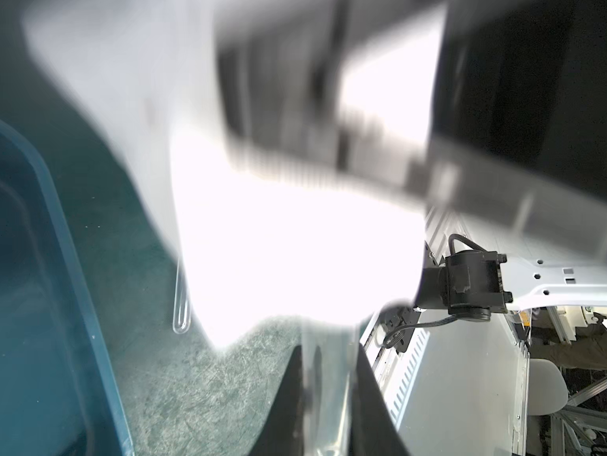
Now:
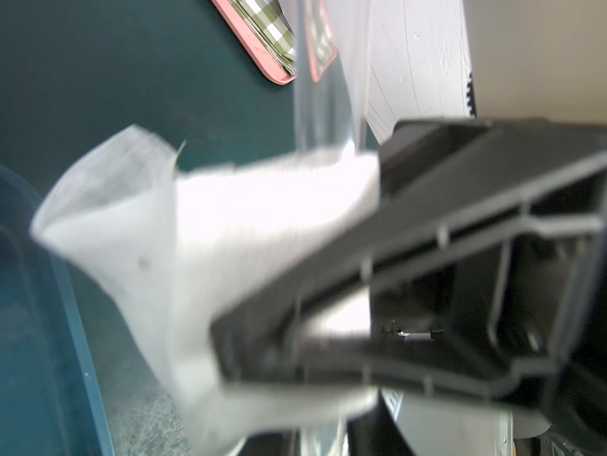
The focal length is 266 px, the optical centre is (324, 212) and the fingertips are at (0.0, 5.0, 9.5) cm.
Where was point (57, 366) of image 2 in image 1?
[68, 330]
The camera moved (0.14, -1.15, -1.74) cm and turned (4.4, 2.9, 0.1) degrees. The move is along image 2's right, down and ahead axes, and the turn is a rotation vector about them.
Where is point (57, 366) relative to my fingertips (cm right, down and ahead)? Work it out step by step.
Same point in image 1: (68, 330)
Lens distortion: small
With the camera's turn undone = (68, 330) rotated by (-4.4, -2.9, -0.1) degrees = (30, 363)
Parallax in x = 30 − 57 = -27 px
Pixels from centre = 30 − 324 = -294 px
Depth = (focal length × move right − pixels from centre × move ahead) / parallax = (266 × 0.14 − (-294) × (-1.74)) / (-27) = (37.24 − 511.56) / (-27) = -474.32 / (-27) = 17.6 cm
Right of the camera ≈ -17.7 cm
Down from the camera ≈ 9.6 cm
Offset = (right, down, depth) − fingertips = (-17.7, 9.6, 17.6) − (0.0, 5.0, 9.5) = (-17.7, 4.6, 8.1) cm
Between the fingers? no
